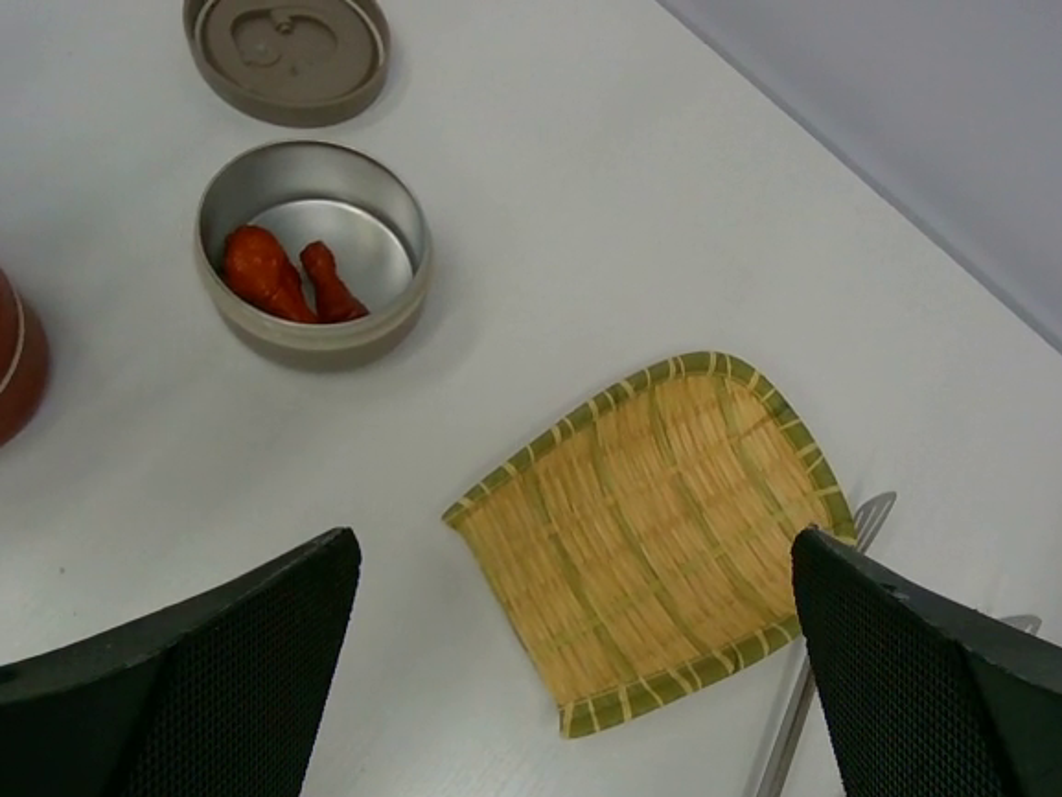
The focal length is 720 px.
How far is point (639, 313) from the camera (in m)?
0.46
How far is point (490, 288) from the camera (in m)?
0.43
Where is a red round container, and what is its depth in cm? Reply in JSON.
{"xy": [23, 335], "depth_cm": 32.7}
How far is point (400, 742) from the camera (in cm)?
34.5
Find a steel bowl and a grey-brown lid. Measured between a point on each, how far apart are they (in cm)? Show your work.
Steel bowl: at (308, 192), depth ≈ 39.7 cm
Grey-brown lid: at (291, 63), depth ≈ 43.5 cm
Difference across the image ≈ 9.6 cm
Depth difference = 43.5 - 39.7 = 3.8 cm
Total distance = sqrt(difference across the image^2 + depth difference^2) = sqrt(9.6^2 + 3.8^2) = 10.3 cm
